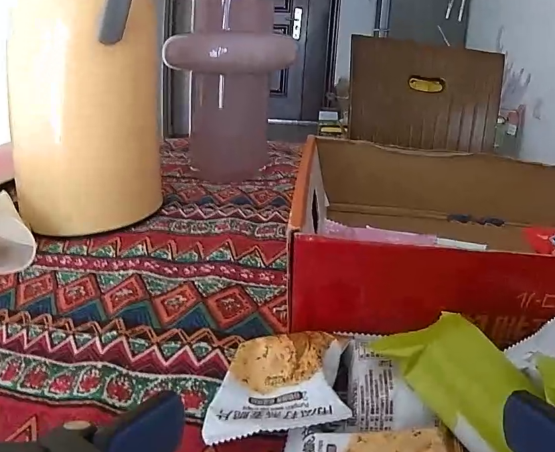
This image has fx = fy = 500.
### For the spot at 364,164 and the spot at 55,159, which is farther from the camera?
The spot at 364,164

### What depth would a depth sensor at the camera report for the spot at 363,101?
121.2 cm

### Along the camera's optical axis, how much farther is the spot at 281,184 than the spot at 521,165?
10.3 cm

